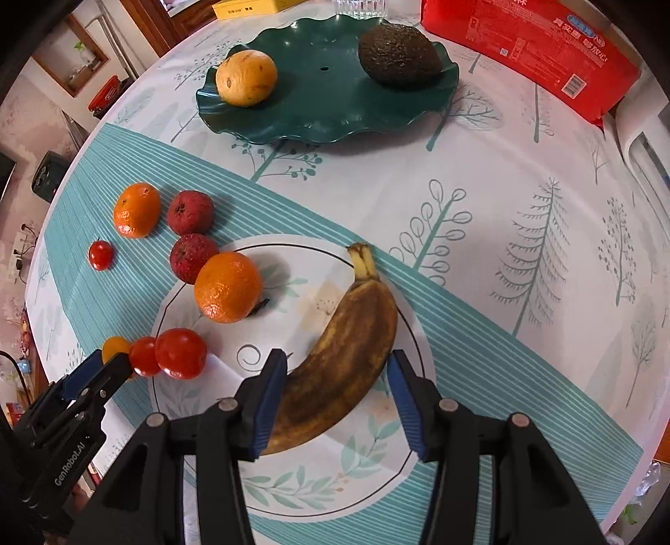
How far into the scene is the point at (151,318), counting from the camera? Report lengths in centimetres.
Close to 15.8cm.
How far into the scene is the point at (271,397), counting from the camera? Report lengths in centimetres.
Close to 8.6cm.
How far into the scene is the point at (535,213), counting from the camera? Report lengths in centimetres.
Close to 14.5cm.
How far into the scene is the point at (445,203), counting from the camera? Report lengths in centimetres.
Close to 15.2cm.
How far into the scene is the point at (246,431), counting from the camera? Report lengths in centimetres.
Close to 6.4cm.
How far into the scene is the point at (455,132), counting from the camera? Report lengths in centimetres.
Close to 16.1cm.
